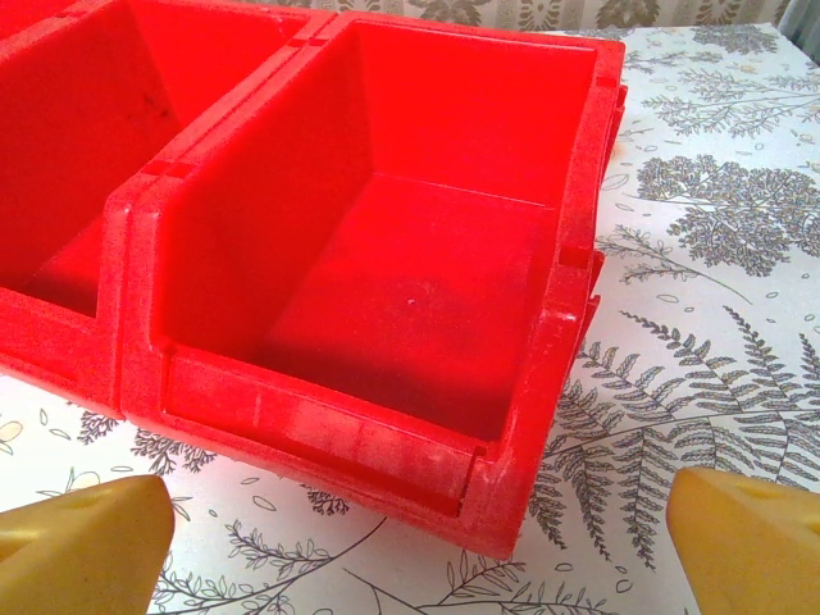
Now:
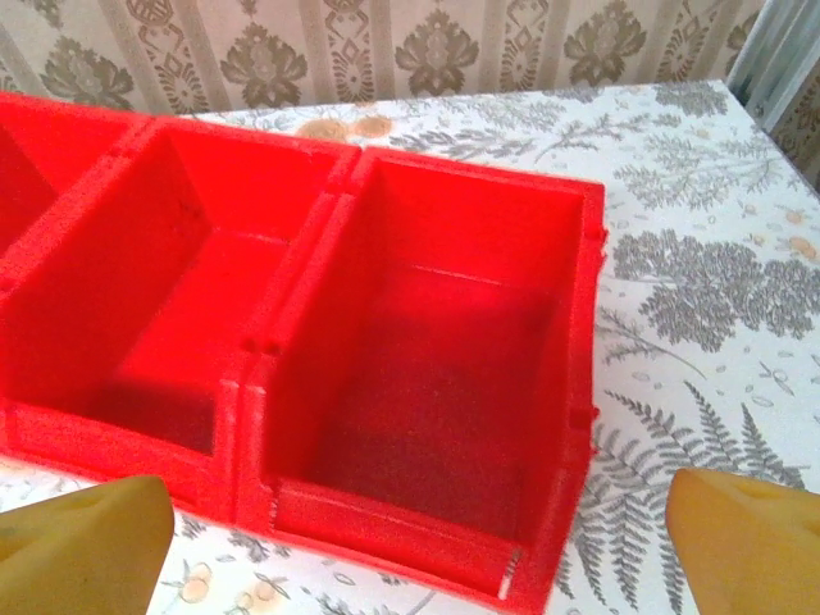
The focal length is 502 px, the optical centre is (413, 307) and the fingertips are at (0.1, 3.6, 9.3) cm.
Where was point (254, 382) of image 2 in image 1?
[148, 205]
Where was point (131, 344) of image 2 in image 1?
[67, 240]
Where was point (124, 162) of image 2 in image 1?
[70, 20]
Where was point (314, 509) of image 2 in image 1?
[219, 387]
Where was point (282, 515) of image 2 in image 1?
[177, 395]
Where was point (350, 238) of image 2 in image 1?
[310, 95]
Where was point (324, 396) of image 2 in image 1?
[270, 286]
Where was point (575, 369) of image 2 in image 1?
[571, 211]
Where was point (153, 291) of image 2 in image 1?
[101, 185]
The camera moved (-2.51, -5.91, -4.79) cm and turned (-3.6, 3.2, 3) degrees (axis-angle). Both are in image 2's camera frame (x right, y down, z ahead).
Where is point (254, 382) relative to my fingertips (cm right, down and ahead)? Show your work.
Match in image 1: (148, 205)
Lens distortion: small
Without the rotation = (148, 205) rotated by (3.6, -3.2, -3) degrees = (101, 183)
Shift in y = 183 - 382 = -199 px
Pixels from centre = 183 - 307 = -124 px
Depth = (focal length × move down - pixels from centre × move ahead) / shift = (502 × (-5.91) - (-124) × (-4.79)) / (-199) = (-2966.82 - 593.96) / (-199) = -3560.78 / (-199) = 17.9 cm
Right of the camera = (x - centre x) × depth / focal length = (254 - 413) × 17.9 / 502 = -5.7 cm
Down from the camera = (y - centre y) × depth / focal length = (382 - 307) × 17.9 / 502 = 2.7 cm
Offset = (right, down, depth) - fingertips = (-5.7, 2.7, 17.9) - (0.1, 3.6, 9.3) = (-5.8, -0.9, 8.6) cm
Between the fingers? no
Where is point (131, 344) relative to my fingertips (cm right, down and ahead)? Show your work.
Match in image 1: (67, 240)
Lens distortion: small
Without the rotation = (67, 240) rotated by (3.6, -3.2, -3) degrees = (16, 224)
Shift in y = 224 - 344 = -120 px
Pixels from centre = 224 - 307 = -83 px
Depth = (focal length × move down - pixels from centre × move ahead) / shift = (502 × (-5.91) - (-83) × (-4.79)) / (-120) = (-2966.82 - 397.57) / (-120) = -3364.39 / (-120) = 28.0 cm
Right of the camera ≈ -15.9 cm
Down from the camera ≈ 2.1 cm
Offset = (right, down, depth) - fingertips = (-15.9, 2.1, 28.0) - (0.1, 3.6, 9.3) = (-16.0, -1.5, 18.7) cm
Between the fingers? no
